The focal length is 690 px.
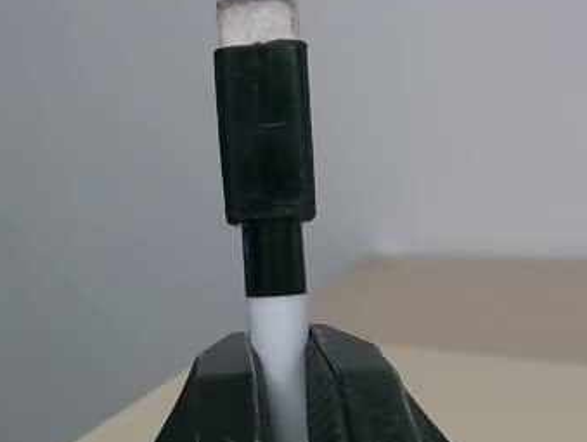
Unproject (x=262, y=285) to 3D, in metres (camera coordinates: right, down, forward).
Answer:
(-0.004, 0.009, 0.094)

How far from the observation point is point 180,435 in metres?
0.068

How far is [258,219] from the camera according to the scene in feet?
0.303

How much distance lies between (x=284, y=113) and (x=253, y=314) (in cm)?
2.8

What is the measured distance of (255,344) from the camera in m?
0.094

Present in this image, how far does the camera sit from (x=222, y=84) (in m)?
0.093

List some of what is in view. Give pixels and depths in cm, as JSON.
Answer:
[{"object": "white marker", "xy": [272, 316], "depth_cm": 9.3}]

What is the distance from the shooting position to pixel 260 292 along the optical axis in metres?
0.094

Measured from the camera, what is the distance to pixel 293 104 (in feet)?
0.306

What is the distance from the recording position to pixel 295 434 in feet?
0.300

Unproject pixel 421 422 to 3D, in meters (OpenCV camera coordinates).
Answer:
(0.013, 0.021, 0.071)

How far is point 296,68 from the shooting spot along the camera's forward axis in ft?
0.307
